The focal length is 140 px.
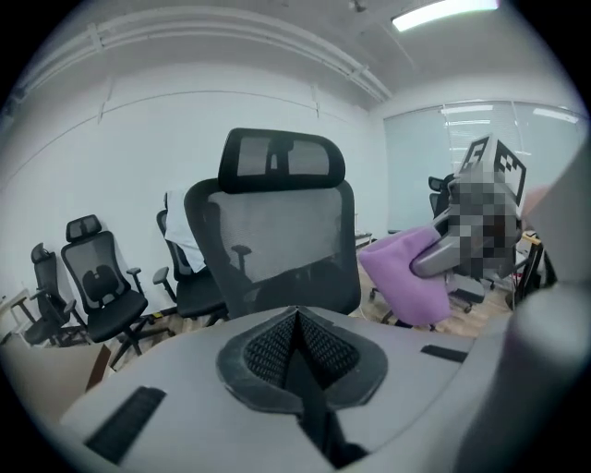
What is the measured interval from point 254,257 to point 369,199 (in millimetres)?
2432

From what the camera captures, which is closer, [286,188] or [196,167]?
[286,188]

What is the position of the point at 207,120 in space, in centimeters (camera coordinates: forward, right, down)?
(91.8, -80.3, -108.2)

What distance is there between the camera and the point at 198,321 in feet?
3.361

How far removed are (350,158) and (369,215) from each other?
1.020 metres

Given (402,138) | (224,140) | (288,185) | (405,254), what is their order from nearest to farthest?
(405,254), (288,185), (224,140), (402,138)

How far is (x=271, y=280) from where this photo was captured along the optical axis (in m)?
0.356

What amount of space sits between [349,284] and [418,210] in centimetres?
231.6

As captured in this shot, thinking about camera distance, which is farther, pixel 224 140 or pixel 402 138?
pixel 402 138

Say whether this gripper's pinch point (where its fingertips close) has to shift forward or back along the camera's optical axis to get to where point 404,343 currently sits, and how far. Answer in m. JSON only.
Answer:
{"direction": "back", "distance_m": 0.066}

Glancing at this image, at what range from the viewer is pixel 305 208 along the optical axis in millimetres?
412

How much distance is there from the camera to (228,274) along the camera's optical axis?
31.1 cm

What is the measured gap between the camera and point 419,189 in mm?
1701

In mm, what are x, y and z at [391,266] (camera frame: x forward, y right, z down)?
(145, 115, 33)

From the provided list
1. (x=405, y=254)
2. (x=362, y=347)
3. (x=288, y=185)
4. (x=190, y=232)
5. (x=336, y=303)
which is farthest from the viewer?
(x=190, y=232)

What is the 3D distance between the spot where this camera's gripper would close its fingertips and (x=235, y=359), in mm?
74

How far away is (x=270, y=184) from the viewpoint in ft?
1.171

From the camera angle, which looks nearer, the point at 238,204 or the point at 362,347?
the point at 362,347

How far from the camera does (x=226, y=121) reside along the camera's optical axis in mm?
1009

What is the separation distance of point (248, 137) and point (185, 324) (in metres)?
1.531

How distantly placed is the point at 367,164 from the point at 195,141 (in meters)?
2.427

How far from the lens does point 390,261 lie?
0.146 m

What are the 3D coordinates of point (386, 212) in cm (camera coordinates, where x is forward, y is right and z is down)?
(244.8, 179.8, -51.1)

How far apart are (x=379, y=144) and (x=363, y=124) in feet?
1.509

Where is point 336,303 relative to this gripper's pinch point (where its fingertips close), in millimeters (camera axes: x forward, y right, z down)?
(328, 132, 166)

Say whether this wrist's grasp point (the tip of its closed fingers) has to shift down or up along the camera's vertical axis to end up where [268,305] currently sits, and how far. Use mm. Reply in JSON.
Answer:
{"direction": "down", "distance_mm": 123}

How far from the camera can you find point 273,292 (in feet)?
1.169
